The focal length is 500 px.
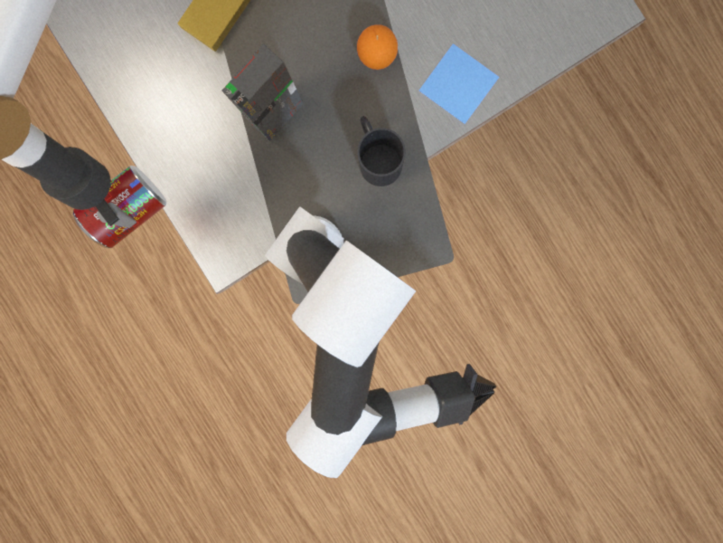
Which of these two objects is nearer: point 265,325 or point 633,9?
point 633,9

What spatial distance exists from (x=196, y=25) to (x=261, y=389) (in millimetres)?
1233

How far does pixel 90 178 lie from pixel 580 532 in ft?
6.132

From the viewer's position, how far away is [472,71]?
875 mm

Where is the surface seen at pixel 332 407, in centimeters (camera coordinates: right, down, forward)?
(-3.2, 15.0, 55.7)

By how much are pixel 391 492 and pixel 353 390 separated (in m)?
1.388

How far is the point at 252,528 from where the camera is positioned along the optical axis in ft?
5.840

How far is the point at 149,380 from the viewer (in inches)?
70.22

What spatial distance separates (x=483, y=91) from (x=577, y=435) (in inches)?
52.84

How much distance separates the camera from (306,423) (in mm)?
603

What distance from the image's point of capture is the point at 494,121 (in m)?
1.730

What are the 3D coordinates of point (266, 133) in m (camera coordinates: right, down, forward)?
(-0.161, -0.233, 0.849)

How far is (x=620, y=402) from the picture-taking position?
1.731 m

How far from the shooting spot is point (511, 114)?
172.8 cm

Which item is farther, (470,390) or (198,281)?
(198,281)

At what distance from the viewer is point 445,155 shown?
1.737 m

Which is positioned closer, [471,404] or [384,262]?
[471,404]
